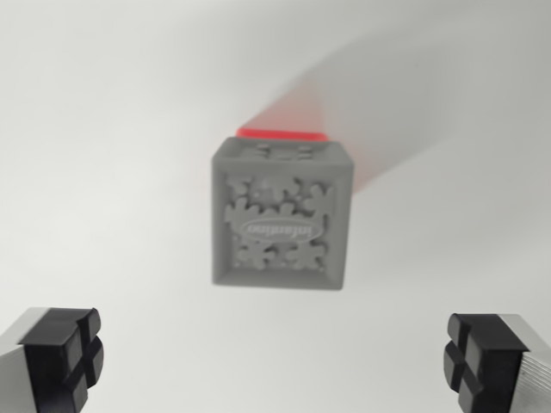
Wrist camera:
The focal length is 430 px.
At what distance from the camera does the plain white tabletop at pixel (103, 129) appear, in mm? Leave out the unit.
264

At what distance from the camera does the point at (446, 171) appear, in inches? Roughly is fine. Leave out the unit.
11

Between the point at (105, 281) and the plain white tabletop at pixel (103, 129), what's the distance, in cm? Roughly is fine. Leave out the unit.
10

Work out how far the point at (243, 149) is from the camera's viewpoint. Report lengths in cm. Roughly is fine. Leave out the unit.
20

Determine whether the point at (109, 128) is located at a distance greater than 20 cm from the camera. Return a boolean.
True

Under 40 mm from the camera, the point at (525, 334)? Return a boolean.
False

